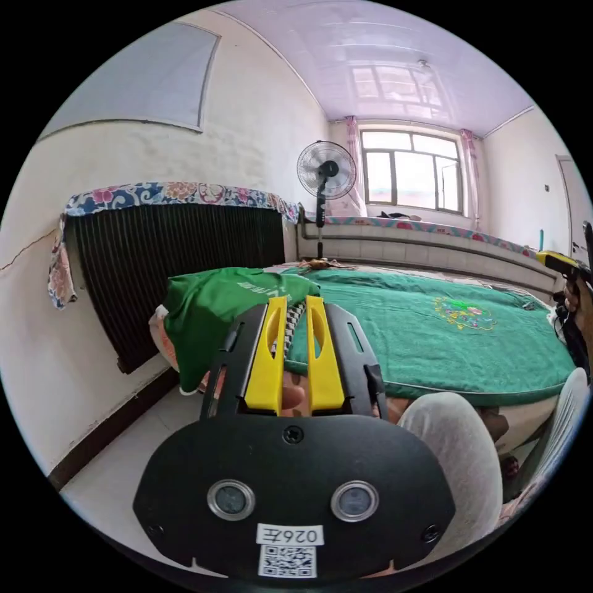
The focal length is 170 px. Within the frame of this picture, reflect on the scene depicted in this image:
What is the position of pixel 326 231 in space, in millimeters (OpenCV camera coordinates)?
(313, -772, 1844)

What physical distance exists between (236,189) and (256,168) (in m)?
0.486

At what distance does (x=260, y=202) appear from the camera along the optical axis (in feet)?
3.788

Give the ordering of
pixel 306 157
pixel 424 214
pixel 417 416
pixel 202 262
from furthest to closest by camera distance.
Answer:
pixel 424 214, pixel 306 157, pixel 202 262, pixel 417 416

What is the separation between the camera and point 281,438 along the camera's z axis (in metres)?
0.045

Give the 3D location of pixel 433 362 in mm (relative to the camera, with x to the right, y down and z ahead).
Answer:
(320, 145, 321)

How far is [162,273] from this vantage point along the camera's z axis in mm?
665

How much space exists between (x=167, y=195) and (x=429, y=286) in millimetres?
1367

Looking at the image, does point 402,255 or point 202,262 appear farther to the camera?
point 402,255

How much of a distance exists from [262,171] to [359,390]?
1.741m

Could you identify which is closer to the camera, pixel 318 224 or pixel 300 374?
pixel 300 374

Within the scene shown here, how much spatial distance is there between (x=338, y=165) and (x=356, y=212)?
4.893 feet

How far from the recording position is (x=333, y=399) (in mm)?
63

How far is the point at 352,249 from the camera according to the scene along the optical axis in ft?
5.932

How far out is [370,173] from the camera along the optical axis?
10.074 ft

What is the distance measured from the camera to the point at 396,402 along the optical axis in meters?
0.276

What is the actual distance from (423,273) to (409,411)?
3.562ft

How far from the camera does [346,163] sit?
3.648 feet

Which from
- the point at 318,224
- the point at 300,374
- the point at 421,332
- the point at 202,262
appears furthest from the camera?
the point at 318,224

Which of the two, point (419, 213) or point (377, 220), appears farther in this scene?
point (419, 213)

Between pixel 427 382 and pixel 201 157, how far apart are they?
1.470m

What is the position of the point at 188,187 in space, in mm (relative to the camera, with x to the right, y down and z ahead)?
(-568, -586, 677)

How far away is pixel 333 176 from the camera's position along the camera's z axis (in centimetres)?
120.0
